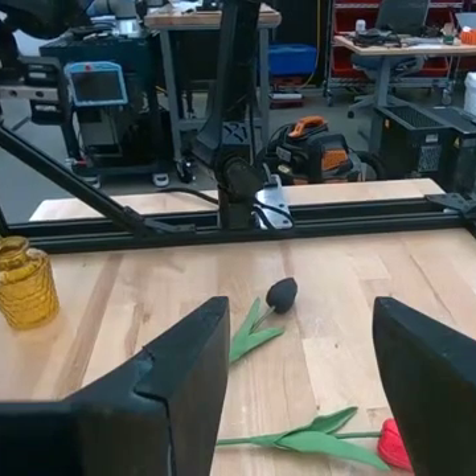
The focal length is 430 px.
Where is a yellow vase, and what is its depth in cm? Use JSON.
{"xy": [17, 279], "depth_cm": 47.9}
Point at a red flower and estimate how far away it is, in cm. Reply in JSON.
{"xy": [390, 444], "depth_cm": 35.3}
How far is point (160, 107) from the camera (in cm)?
284.2
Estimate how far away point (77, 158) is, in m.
2.826
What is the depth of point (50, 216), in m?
0.725
